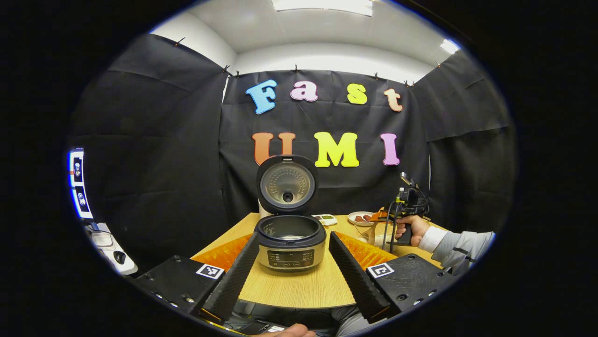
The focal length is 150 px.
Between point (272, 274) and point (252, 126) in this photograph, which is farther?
point (252, 126)

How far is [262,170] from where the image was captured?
0.506 metres

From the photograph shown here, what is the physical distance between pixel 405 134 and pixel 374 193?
60.2cm

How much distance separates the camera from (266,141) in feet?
3.396

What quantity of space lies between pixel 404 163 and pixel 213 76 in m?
1.678

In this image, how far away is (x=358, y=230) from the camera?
2.123 ft

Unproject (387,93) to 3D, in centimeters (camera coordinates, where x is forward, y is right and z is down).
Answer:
(92.9, 76.2, -72.8)

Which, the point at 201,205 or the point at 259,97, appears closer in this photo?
the point at 201,205

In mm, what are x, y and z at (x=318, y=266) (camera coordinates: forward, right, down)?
(389, 70, 360)

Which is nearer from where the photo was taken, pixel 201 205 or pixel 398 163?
pixel 201 205

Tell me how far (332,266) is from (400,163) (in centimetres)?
98.4

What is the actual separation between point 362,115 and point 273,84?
77.7 cm

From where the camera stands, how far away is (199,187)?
82.7cm

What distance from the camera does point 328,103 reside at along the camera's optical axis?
103.9 centimetres

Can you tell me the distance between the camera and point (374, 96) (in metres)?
0.974

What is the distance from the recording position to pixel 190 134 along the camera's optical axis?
29.51 inches

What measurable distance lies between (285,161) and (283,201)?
0.183 meters

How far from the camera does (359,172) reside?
1.017 m

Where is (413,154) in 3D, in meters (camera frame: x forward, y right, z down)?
(0.900, 0.906, -0.136)

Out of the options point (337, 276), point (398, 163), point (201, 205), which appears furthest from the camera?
point (398, 163)

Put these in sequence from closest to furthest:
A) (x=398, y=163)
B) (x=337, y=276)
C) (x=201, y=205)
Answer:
(x=337, y=276) < (x=201, y=205) < (x=398, y=163)

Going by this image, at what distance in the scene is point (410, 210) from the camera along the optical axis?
326 mm

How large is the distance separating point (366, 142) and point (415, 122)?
1.676 feet
